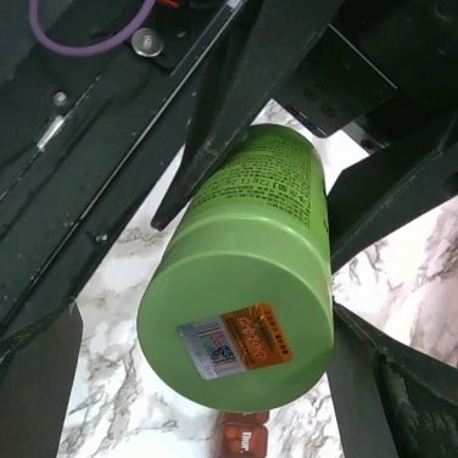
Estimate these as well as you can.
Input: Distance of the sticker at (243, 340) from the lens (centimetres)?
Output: The camera is 11.8 centimetres from the sticker at (243, 340).
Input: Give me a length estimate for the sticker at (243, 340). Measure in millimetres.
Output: 25 millimetres, roughly.
